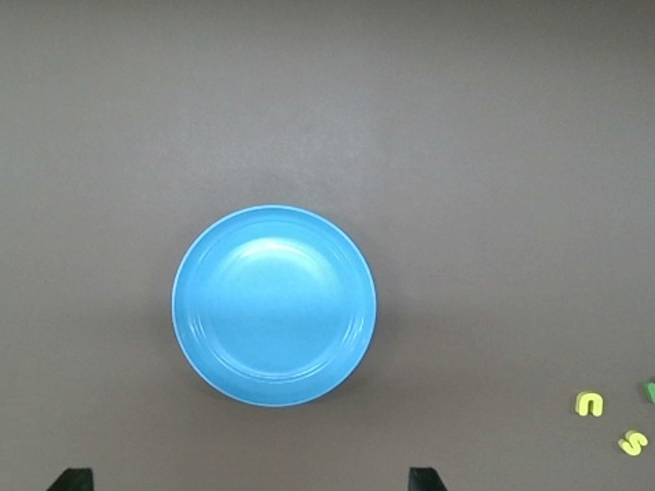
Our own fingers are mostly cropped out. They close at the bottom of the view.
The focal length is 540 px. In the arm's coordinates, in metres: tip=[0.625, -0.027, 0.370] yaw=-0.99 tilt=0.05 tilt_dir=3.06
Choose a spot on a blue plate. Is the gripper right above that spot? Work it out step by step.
Blue plate: at (274, 299)
Spot straight below the gripper: (287, 293)
Gap right in the image ~ -0.013 m
Gap up in the image ~ -0.006 m
Image right, in the arm's axes = (cos(yaw), sin(yaw)) = (cos(-0.99), sin(-0.99)) = (0.549, -0.836)
Image up, in the arm's axes = (-sin(yaw), cos(yaw)) = (0.836, 0.549)
Move = gap right * image right + gap up * image up = -0.013 * (0.549, -0.836) + (-0.006) * (0.836, 0.549) = (-0.012, 0.008) m
Target = tip + move = (0.625, -0.027) + (-0.012, 0.008) = (0.613, -0.019) m
Distance to move = sqrt((-0.012)**2 + 0.008**2) = 0.014 m
Lined up (within 0.02 m)? 0.014 < 0.02, so yes
